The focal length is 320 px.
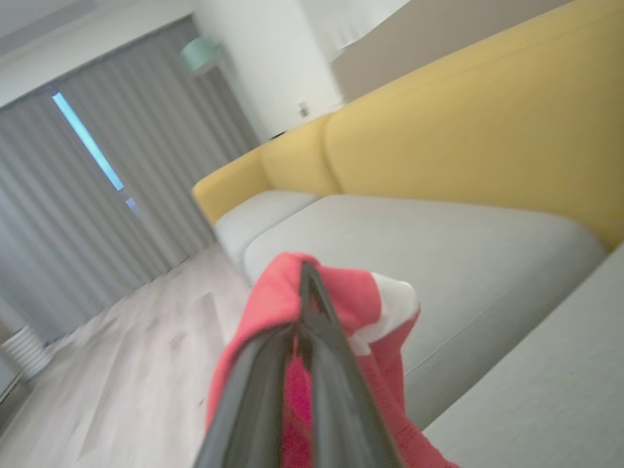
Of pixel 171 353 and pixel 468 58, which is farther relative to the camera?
pixel 171 353

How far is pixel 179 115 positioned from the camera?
3153 millimetres

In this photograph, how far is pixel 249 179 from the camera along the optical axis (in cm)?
261.3

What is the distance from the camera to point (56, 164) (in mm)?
2811

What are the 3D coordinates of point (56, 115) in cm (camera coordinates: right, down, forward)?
(-234.3, -109.6, 276.0)

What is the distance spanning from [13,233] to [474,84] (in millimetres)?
3749

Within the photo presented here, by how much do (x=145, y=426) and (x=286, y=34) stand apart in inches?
82.21

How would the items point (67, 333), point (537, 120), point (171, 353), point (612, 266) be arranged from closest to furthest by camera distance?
point (612, 266), point (537, 120), point (171, 353), point (67, 333)

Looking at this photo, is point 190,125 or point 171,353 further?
point 190,125

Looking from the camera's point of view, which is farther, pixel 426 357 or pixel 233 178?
pixel 233 178

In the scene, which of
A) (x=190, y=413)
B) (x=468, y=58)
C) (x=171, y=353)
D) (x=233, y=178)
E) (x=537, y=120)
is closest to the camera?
(x=537, y=120)

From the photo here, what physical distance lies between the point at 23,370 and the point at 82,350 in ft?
1.258

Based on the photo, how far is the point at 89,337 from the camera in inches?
100.04

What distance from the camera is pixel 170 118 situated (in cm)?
312.6

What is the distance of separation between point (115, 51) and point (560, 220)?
142.26 inches

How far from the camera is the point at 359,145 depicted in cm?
124.5

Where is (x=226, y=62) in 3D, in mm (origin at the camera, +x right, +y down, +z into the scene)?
(-806, -1625, 3002)

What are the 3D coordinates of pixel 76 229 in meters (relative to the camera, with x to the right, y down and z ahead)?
(-2.294, -0.051, 2.933)

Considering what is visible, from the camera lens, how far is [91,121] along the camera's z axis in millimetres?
2876

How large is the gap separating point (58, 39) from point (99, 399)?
3028mm

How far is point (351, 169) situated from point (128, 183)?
102.35 inches

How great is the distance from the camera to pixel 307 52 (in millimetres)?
1764

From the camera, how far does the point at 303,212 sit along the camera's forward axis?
1.431 m
